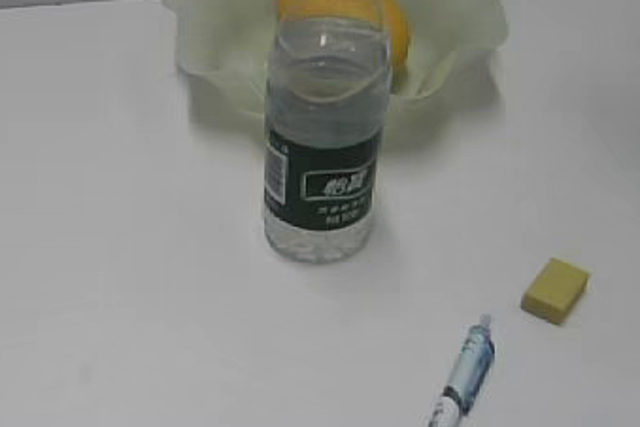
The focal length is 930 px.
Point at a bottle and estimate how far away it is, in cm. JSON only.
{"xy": [329, 61], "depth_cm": 41.9}
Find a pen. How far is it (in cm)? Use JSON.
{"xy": [476, 356], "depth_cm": 44.5}
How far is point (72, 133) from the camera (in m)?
0.585
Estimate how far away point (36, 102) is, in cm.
60.8
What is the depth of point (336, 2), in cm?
41.2
